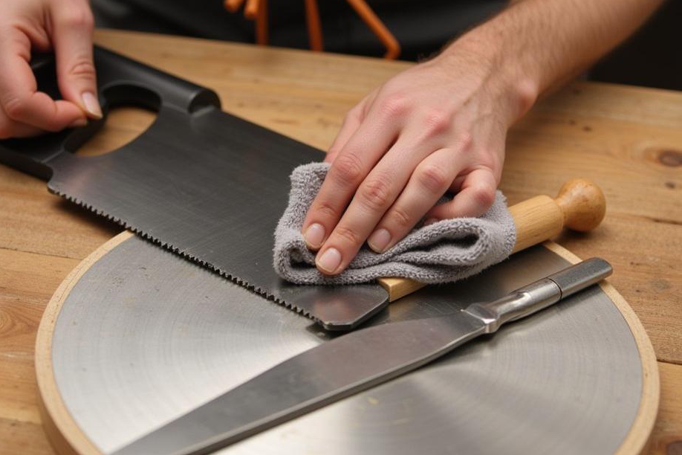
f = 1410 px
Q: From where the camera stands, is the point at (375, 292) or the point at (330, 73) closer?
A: The point at (375, 292).
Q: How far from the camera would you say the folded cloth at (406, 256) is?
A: About 33.9 in.
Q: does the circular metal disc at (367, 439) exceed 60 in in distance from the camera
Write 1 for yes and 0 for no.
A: 0
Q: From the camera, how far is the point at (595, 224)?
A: About 36.5 in.
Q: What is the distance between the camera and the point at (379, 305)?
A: About 33.2 in.
